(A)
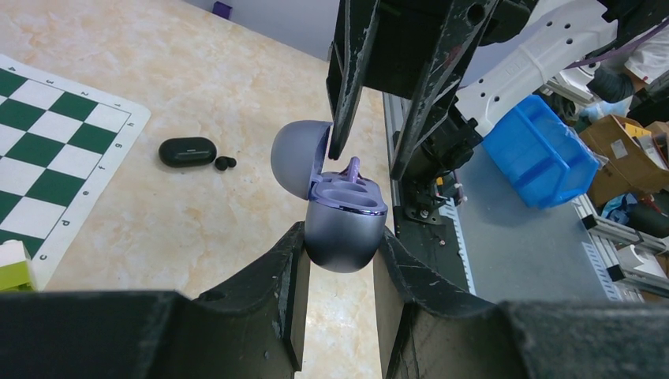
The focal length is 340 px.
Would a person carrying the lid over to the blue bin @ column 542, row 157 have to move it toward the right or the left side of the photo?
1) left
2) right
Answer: 2
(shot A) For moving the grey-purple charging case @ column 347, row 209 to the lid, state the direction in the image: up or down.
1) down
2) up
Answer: 2
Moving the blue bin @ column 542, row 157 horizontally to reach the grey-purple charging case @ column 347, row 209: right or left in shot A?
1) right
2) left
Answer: 2
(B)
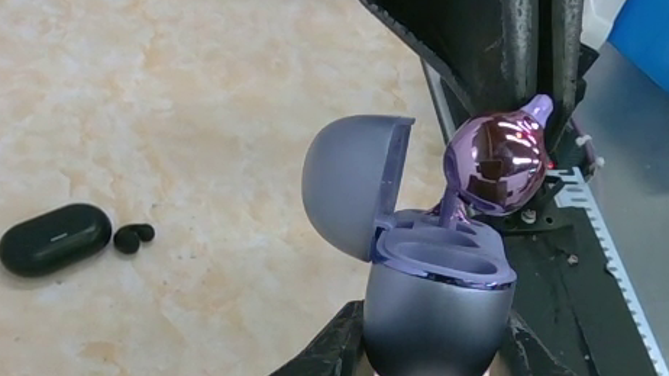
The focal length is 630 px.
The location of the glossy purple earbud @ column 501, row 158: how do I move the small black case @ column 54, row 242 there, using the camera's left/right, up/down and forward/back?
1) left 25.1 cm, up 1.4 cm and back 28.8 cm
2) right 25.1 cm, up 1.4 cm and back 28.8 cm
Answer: 2
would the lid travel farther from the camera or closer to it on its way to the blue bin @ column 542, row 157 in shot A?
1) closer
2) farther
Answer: 2
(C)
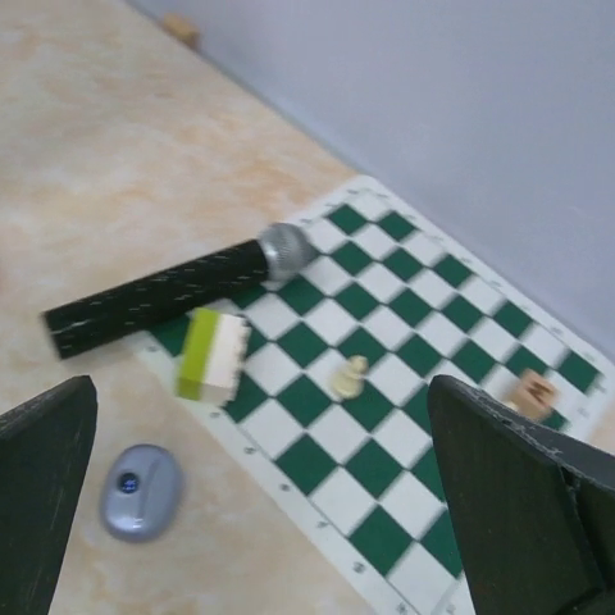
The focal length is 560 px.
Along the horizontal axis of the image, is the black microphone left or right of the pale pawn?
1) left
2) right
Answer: 1
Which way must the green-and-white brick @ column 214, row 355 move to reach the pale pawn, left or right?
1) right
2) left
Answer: 1
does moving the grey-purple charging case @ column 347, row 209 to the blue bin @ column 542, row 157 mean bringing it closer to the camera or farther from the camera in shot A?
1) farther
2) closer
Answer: 1
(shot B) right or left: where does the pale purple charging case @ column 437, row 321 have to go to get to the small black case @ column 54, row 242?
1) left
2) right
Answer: 1
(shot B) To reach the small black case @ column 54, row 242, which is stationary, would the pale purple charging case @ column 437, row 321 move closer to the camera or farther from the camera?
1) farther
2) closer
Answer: 1
